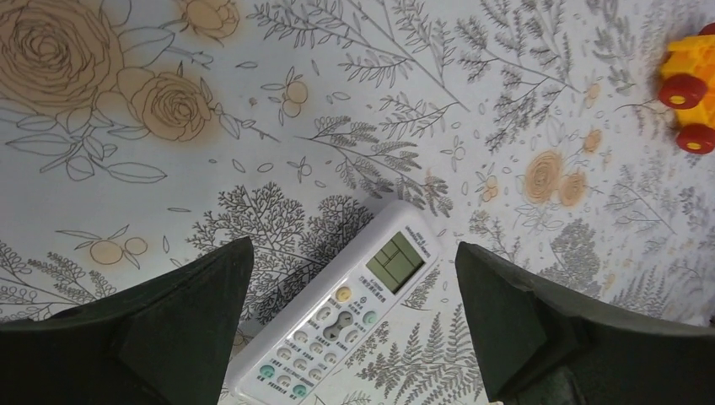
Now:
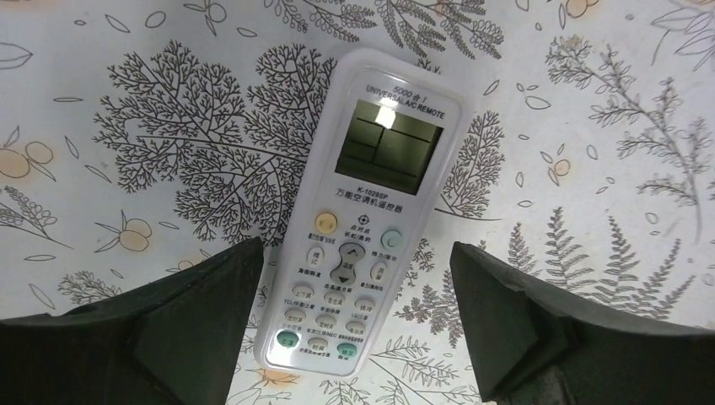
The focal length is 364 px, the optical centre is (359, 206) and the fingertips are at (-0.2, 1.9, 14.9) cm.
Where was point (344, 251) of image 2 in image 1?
[343, 317]
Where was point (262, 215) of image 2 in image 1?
[290, 302]
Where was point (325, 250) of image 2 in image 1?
[331, 312]
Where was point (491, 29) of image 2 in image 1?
[448, 202]
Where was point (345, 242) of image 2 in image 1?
[345, 310]
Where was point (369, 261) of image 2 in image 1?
[351, 328]
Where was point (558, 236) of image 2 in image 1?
[457, 321]
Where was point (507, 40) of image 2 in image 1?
[454, 208]
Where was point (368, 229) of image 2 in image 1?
[362, 306]
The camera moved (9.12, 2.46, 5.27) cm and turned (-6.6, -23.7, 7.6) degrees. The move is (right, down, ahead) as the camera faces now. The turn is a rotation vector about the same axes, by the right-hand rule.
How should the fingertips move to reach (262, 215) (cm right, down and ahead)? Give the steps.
Same point in image 1: (290, 302)
Lens distortion: small
Corrected for the turn = (290, 302) rotated by (6.6, 23.7, -7.6) degrees = (453, 257)
Shift in x = 453 - 262 = 191 px
Pixels from centre = 453 - 359 = 94 px
Depth = (focal length * move right - pixels from centre * move ahead) / shift = (364 * 9.12 - 94 * 5.27) / 191 = (3319.68 - 495.38) / 191 = 2824.3 / 191 = 14.8 cm
Right of the camera = (x - centre x) * depth / focal length = (262 - 359) * 14.8 / 364 = -3.9 cm
Down from the camera = (y - centre y) * depth / focal length = (215 - 206) * 14.8 / 364 = 0.4 cm
Offset = (right, down, depth) - fingertips = (-3.9, 0.4, 14.8) - (-0.2, 1.9, 14.9) = (-3.7, -1.5, -0.1) cm
Between the fingers? maybe
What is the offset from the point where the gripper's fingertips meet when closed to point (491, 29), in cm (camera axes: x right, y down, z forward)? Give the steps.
Same point in image 1: (448, 202)
Lens distortion: small
Corrected for the turn = (448, 202) rotated by (6.6, 23.7, -7.6) degrees = (635, 127)
Shift in x = 635 - 491 = 144 px
Pixels from centre = 635 - 359 = 276 px
Depth = (focal length * move right - pixels from centre * move ahead) / shift = (364 * 9.12 - 276 * 5.27) / 144 = (3319.68 - 1454.52) / 144 = 1865.16 / 144 = 13.0 cm
Right of the camera = (x - centre x) * depth / focal length = (491 - 359) * 13.0 / 364 = 4.7 cm
Down from the camera = (y - centre y) * depth / focal length = (29 - 206) * 13.0 / 364 = -6.3 cm
Offset = (right, down, depth) - fingertips = (4.7, -6.3, 13.0) - (-0.2, 1.9, 14.9) = (4.9, -8.2, -1.9) cm
Between the fingers? no
